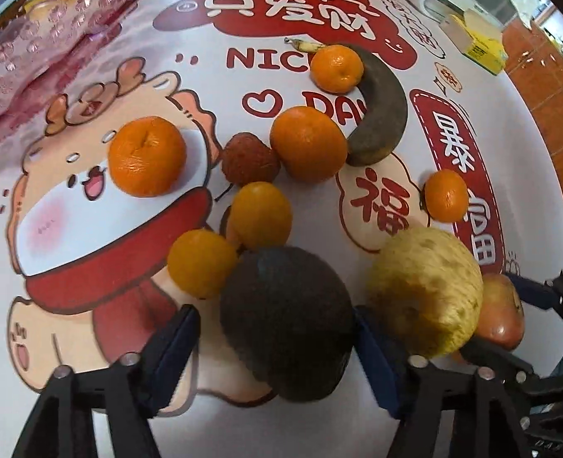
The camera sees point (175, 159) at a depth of 121mm.
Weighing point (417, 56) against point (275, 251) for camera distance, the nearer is point (275, 251).
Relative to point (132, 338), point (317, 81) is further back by 59mm.
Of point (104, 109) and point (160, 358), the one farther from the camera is point (104, 109).
